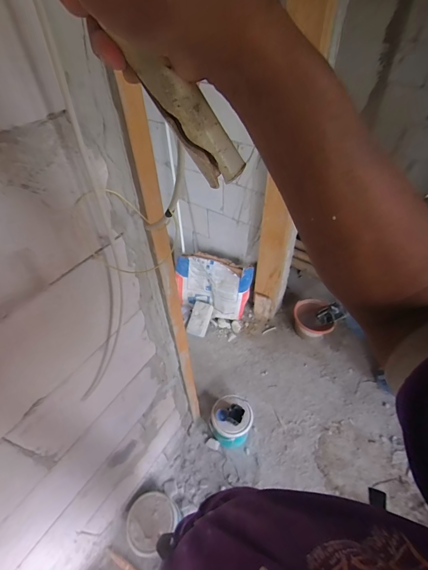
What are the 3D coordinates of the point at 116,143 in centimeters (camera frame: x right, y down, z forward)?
(-14.1, -20.6, 43.5)

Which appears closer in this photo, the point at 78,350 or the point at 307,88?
the point at 307,88

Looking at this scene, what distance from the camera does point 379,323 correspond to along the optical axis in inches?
9.74

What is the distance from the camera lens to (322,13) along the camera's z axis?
2.482ft

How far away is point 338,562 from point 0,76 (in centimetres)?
51.4

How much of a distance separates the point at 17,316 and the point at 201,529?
0.37 meters

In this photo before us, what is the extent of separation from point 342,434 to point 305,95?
145.8 cm

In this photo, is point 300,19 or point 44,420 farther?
point 300,19

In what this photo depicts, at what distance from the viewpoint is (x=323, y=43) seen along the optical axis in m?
0.80

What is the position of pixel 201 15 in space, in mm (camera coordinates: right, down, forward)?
(-5, -110, 122)

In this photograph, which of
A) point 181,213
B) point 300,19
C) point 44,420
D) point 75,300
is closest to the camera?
point 75,300

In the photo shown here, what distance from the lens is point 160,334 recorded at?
30.65 inches

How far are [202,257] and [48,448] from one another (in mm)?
1145

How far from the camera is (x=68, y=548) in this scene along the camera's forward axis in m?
0.83

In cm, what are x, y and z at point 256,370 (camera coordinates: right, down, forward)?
(22.5, 44.7, 157.2)

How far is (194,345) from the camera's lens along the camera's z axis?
5.402 ft

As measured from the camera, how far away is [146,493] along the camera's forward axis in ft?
3.61

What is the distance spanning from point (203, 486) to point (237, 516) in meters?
1.06

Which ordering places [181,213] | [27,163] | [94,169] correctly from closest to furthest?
[27,163], [94,169], [181,213]

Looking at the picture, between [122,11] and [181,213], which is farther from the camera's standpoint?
[181,213]

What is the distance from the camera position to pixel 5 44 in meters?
0.29

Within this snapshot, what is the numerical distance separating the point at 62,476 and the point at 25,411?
265 millimetres

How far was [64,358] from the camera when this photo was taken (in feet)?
1.76
